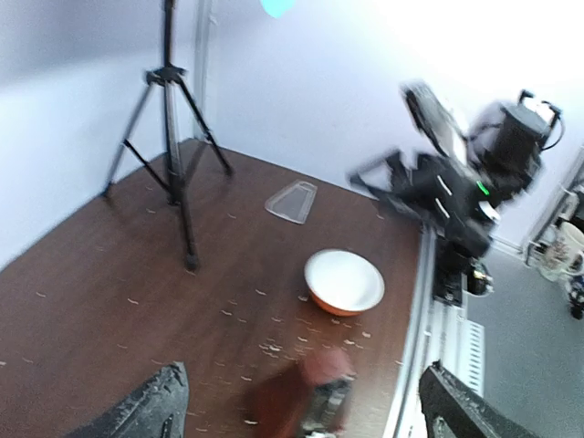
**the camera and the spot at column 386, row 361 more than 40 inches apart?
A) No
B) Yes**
A)

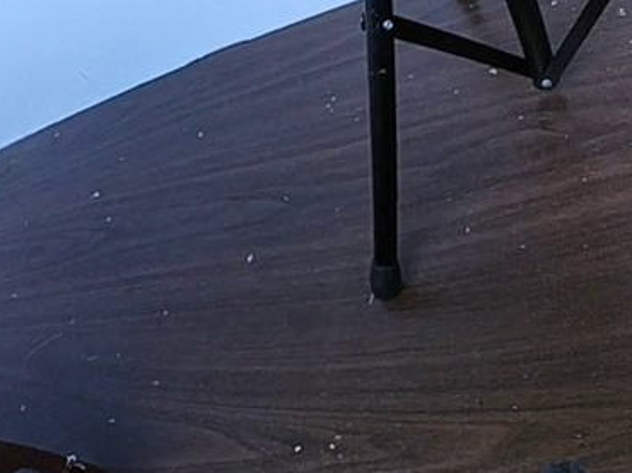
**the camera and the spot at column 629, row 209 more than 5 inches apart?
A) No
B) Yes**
B)

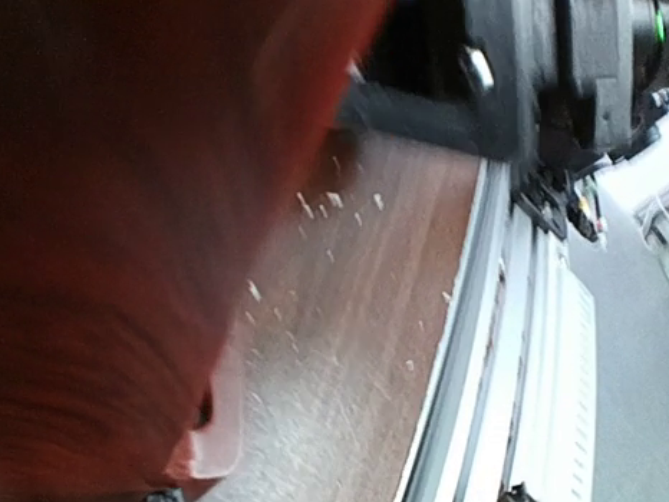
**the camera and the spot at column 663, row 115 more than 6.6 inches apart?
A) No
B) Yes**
B)

